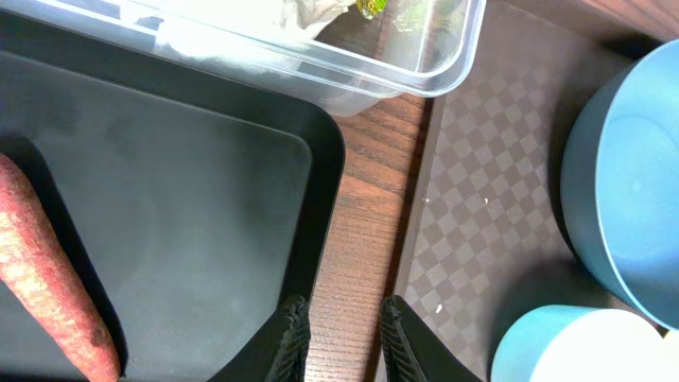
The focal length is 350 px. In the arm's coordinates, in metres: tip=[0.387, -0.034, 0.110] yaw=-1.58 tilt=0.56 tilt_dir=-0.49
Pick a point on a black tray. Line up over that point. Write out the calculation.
Black tray: pixel (180, 163)
Going straight down, the gripper lands at: (286, 253)
Error right in the picture ≈ -0.058 m
Error up in the picture ≈ 0.051 m
Picture right, in the arm's axes = (cos(yaw), sin(yaw)) = (cos(-1.58), sin(-1.58)) = (-0.009, -1.000)
Picture up, in the arm's axes = (-sin(yaw), cos(yaw)) = (1.000, -0.009)
Move = error right × picture right + error up × picture up = -0.058 × (-0.009, -1.000) + 0.051 × (1.000, -0.009) = (0.052, 0.058) m
Target = tip + move = (0.387, -0.034) + (0.052, 0.058) = (0.439, 0.024) m
Distance to move = √(0.052² + 0.058²) = 0.078 m
Already lined up (within 0.02 m)? 0.078 ≥ 0.02, so no
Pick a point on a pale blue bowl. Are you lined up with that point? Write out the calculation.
Pale blue bowl: pixel (621, 157)
Going straight down, the gripper lands at: (286, 253)
Error right in the picture ≈ 0.264 m
Error up in the picture ≈ 0.068 m
Picture right, in the arm's axes = (cos(yaw), sin(yaw)) = (cos(-1.58), sin(-1.58)) = (-0.009, -1.000)
Picture up, in the arm's axes = (-sin(yaw), cos(yaw)) = (1.000, -0.009)
Move = error right × picture right + error up × picture up = 0.264 × (-0.009, -1.000) + 0.068 × (1.000, -0.009) = (0.066, -0.265) m
Target = tip + move = (0.387, -0.034) + (0.066, -0.265) = (0.453, -0.299) m
Distance to move = √(0.066² + (-0.265)²) = 0.273 m
Lined up (within 0.02 m)? 0.273 ≥ 0.02, so no
